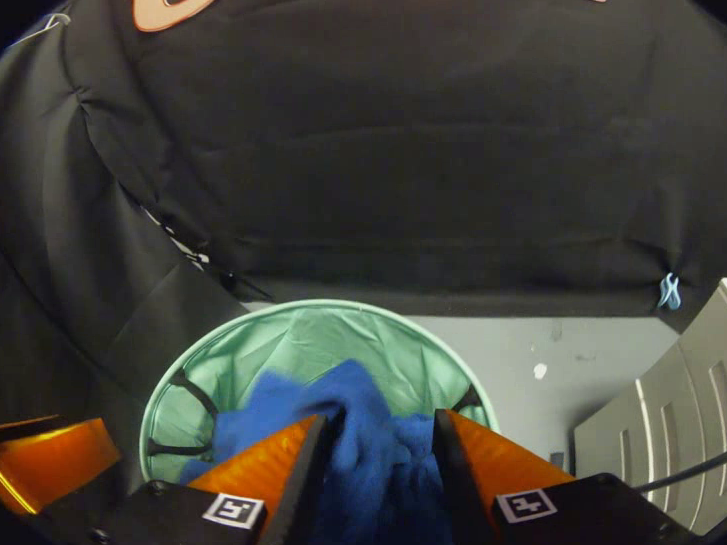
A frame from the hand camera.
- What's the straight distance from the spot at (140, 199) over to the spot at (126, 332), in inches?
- The distance is about 20.2 inches.
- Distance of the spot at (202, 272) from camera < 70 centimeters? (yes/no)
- No.
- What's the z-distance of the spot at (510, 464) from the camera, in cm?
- About 8.9 centimeters from the camera.
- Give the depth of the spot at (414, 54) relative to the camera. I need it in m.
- 0.466 meters.
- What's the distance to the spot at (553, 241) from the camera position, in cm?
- The spot at (553, 241) sits about 79.1 centimeters away.
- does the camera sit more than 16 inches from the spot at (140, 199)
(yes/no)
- Yes.
